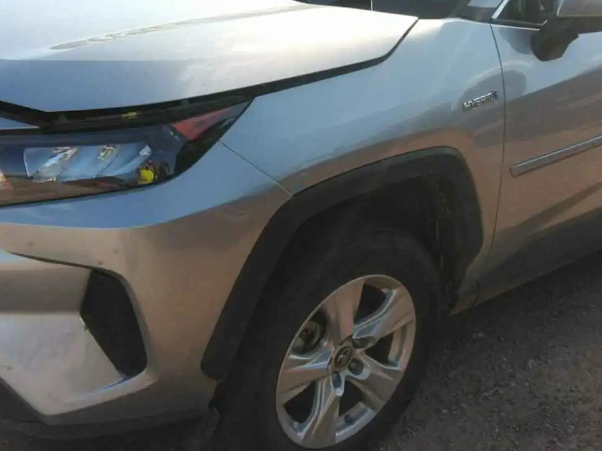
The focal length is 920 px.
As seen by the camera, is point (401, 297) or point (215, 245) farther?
point (401, 297)

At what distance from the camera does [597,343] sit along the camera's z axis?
364 cm

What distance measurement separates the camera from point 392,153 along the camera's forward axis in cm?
242

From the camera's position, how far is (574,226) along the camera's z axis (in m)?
3.25

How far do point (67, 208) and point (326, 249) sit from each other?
680 millimetres

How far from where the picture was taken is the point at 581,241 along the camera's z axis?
11.0 ft

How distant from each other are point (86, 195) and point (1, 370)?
1.42 feet

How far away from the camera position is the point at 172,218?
80.3 inches

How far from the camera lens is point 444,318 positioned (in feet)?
9.70

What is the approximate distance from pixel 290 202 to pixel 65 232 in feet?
1.74

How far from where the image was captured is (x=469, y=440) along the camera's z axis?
9.87 feet

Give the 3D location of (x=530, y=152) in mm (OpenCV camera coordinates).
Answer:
(725, -232, 2854)

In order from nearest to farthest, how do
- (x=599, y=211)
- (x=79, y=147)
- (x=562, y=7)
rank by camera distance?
(x=79, y=147) → (x=562, y=7) → (x=599, y=211)

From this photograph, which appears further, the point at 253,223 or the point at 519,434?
the point at 519,434

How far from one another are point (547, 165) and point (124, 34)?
1421 mm

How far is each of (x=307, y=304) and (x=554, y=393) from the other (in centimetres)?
134

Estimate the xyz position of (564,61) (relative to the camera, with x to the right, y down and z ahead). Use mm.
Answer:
(847, -528, 2884)

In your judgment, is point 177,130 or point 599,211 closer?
point 177,130

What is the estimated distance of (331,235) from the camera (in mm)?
2396

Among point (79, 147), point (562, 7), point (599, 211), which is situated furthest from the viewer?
point (599, 211)

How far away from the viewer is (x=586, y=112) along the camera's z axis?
2995 mm

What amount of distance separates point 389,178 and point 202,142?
562mm

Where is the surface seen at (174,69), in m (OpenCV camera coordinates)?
(-0.30, -0.37, 2.17)
